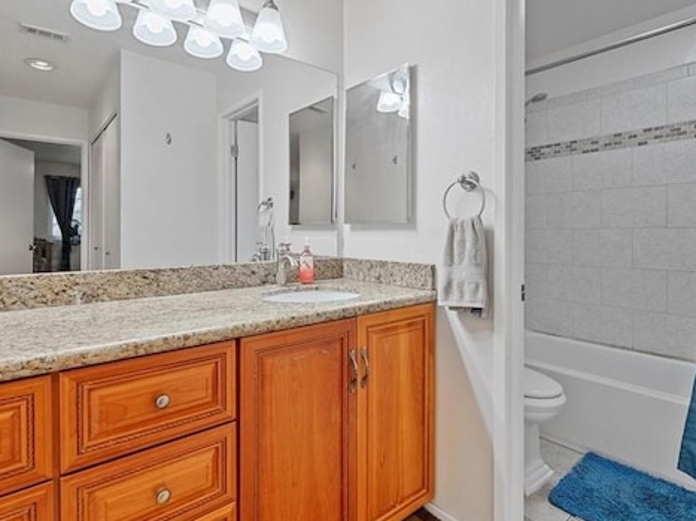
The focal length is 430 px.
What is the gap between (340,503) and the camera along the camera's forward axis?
4.49 ft

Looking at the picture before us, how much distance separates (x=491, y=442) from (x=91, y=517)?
1.22m

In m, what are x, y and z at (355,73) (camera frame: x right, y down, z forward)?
(0.03, -0.89, 2.01)

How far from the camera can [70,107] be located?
1.36 meters

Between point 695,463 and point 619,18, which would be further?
point 619,18

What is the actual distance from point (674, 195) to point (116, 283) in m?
2.68

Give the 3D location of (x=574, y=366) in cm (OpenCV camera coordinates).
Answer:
(132, 62, 259)

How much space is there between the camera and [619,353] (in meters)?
2.42

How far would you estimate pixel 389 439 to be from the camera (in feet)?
4.94

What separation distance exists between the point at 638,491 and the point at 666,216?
137cm

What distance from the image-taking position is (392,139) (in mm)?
1810

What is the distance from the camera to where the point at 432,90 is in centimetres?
166

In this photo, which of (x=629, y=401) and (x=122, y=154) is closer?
(x=122, y=154)

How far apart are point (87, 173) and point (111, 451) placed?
0.95 m

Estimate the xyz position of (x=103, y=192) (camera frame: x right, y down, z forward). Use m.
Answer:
(-0.85, -0.24, 1.44)

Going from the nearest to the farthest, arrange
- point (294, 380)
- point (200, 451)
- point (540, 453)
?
point (200, 451) < point (294, 380) < point (540, 453)

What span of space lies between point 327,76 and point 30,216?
4.54ft

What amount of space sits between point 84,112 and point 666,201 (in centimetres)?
276

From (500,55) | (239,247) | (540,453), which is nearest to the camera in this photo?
(500,55)

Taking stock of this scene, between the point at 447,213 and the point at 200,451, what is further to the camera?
the point at 447,213

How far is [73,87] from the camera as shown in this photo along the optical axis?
1.36m

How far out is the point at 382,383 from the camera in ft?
4.80

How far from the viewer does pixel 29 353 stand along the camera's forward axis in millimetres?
783
